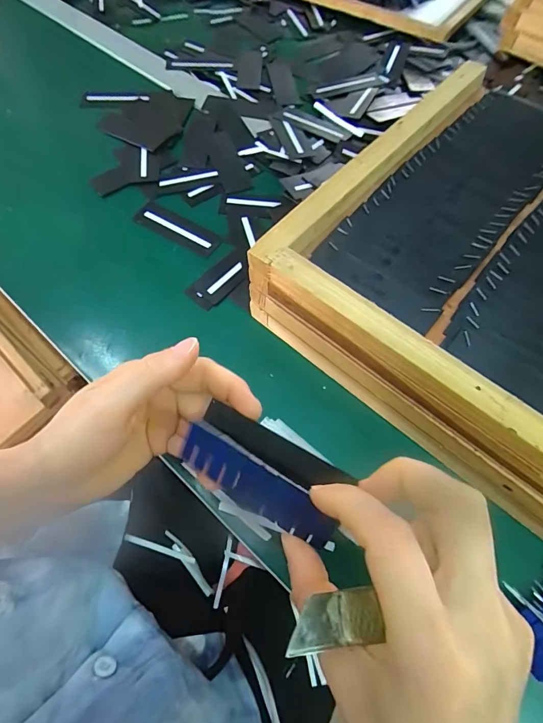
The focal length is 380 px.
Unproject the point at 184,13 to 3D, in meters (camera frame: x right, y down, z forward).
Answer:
(-0.138, -0.554, 0.602)

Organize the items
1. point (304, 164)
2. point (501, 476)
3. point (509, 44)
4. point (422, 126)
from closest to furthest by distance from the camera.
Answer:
point (501, 476), point (422, 126), point (304, 164), point (509, 44)

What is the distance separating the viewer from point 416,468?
0.156m

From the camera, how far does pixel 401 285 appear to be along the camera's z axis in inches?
9.96

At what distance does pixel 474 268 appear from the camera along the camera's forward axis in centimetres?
25.9

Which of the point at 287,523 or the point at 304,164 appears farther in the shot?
the point at 304,164

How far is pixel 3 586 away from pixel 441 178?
394mm

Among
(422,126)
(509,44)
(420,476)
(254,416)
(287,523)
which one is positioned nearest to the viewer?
(420,476)

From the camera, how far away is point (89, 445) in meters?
0.183

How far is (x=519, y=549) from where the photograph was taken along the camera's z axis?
254 millimetres

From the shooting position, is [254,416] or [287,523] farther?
[254,416]

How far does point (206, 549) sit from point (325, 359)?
29.5 centimetres

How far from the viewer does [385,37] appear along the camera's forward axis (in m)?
0.549

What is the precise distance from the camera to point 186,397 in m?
0.219

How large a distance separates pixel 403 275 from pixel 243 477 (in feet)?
0.560

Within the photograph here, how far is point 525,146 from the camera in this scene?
31.6cm

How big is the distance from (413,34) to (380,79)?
11.8cm

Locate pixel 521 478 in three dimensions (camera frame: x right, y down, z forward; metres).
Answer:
(0.144, 0.067, 0.219)

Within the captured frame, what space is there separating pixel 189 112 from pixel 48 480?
45.6 cm

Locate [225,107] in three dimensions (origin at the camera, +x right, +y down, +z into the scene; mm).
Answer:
(-57, -314, 468)

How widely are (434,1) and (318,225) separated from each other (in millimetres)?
614

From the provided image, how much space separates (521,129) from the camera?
1.093ft

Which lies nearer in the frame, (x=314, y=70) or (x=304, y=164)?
(x=304, y=164)
